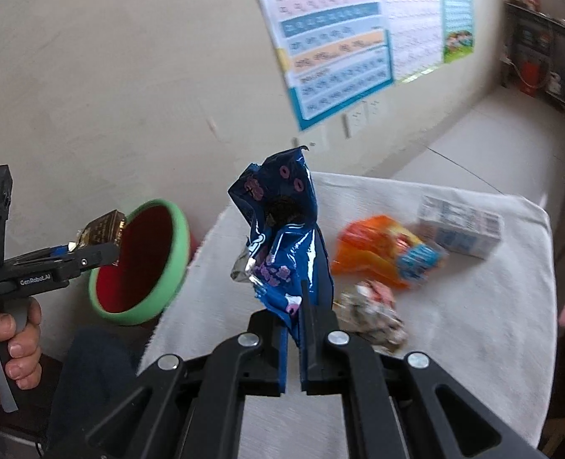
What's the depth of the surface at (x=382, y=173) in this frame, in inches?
37 in
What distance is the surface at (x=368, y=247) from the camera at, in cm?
29 cm
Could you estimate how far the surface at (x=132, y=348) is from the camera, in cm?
33 cm
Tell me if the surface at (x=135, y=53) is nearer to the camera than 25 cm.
No
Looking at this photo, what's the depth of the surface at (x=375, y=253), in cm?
28 cm
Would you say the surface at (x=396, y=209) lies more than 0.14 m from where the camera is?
Yes
